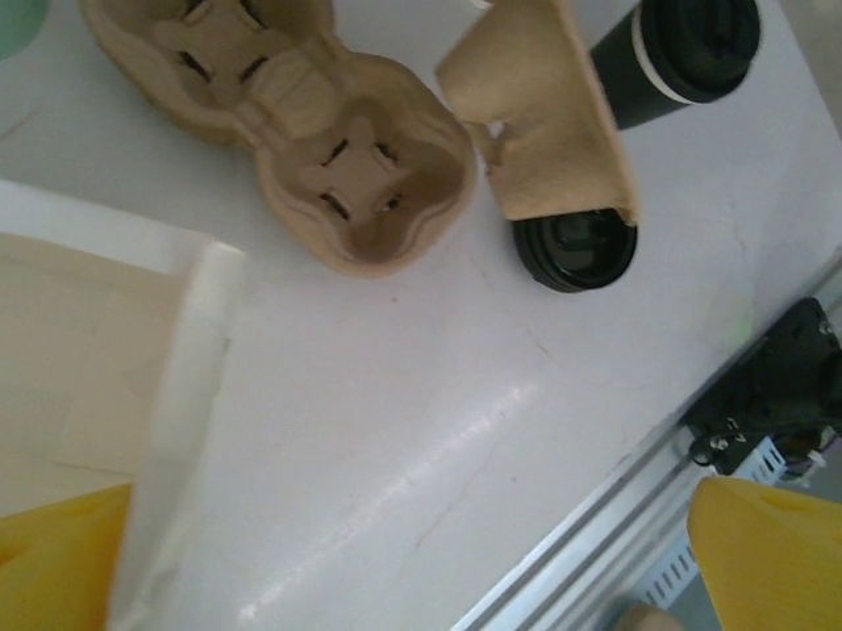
Input: Which way does the carrier slide in the picture if it's pulled toward the dark lidded cylinder near (676, 53), right or left?
Output: Right
Input: A time-of-flight sensor at the camera times light round trips. Which gives the longer round trip: the carrier or the dark lidded cylinder near (676, 53)?
Output: The dark lidded cylinder
Input: Is 'go right' good advice for getting the gripper to the loose black lid, judging by the camera view?
Output: Yes
Input: Would an arrow drawn from the gripper pointing away from the loose black lid aim to the left or right?
Output: Left
Input: Viewing this image upside down (turned, not mirrored), which side of the dark lidded cylinder near (676, 53) is the carrier on, right or left?
Output: Right
Input: If someone viewed this photo upside down, would the loose black lid look higher than the dark lidded cylinder near (676, 53) to them?
Output: Yes
